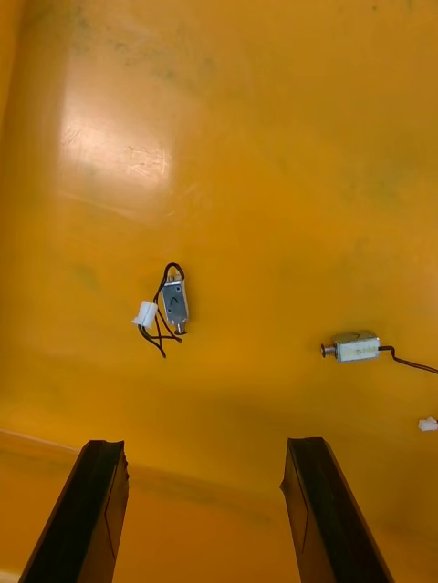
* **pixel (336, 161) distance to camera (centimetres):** 16.9
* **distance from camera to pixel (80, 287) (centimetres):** 18.0
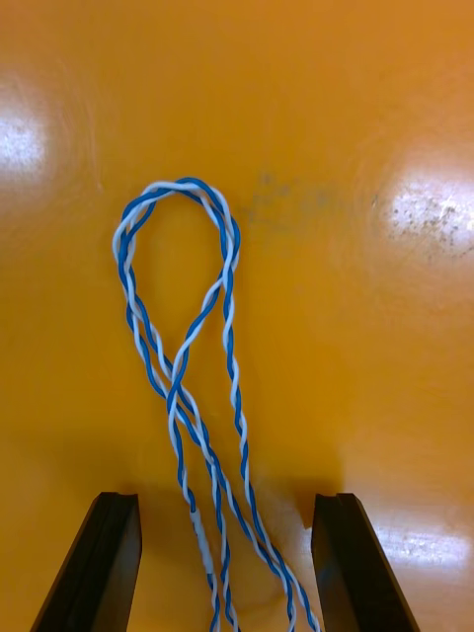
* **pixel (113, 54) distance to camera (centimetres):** 8.0
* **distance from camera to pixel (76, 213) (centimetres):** 8.8
